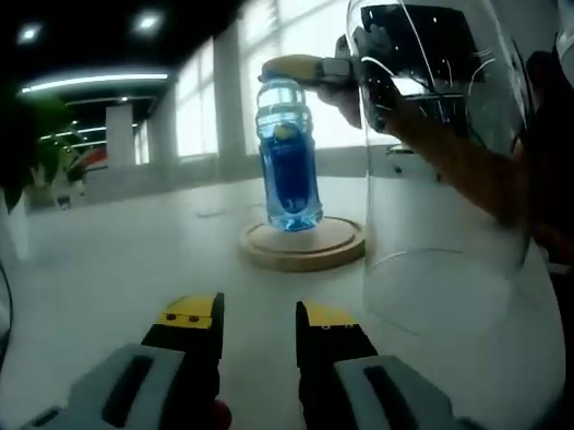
What would you say the width of the bottle at (283,118) is? [m] Digits only. 0.061
Next: overall length of the bottle at (283,118). [m] Digits only. 0.181
